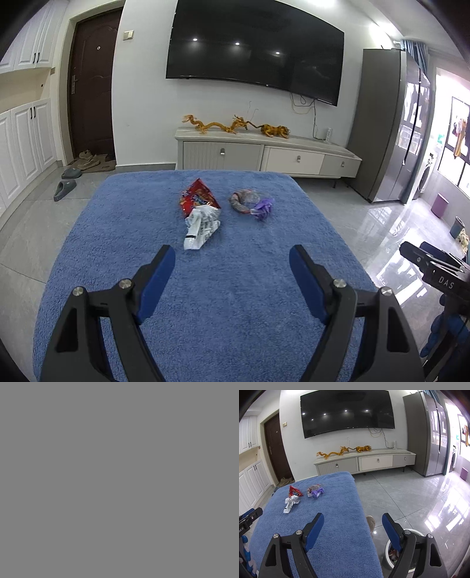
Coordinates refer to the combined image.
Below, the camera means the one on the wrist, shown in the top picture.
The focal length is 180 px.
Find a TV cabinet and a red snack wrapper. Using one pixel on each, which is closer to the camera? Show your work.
TV cabinet: at (264, 153), depth ≈ 132.1 cm
Red snack wrapper: at (198, 197), depth ≈ 37.1 cm
Compare the depths: 37.1 < 132.1
Answer: red snack wrapper
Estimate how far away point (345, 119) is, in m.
1.579
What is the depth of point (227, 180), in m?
0.495
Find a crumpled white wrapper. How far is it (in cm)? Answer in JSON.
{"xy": [200, 227], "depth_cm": 29.8}
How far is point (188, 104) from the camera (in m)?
1.253
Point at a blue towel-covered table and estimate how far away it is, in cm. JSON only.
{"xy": [195, 303], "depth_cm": 20.7}
